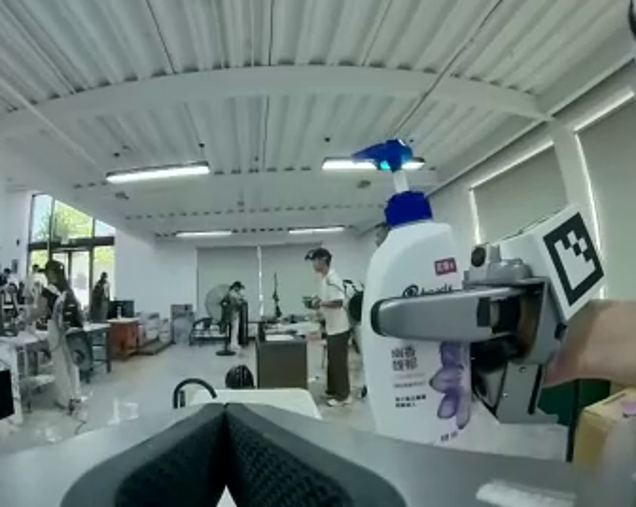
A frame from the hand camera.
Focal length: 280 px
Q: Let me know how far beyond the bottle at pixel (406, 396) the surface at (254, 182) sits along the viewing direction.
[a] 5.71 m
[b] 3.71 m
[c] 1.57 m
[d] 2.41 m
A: b
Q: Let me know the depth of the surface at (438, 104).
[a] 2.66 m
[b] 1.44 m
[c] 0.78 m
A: a
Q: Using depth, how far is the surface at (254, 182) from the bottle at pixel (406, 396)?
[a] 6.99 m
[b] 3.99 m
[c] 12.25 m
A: b
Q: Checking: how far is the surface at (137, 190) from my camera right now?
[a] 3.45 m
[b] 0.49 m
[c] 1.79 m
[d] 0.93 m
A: a
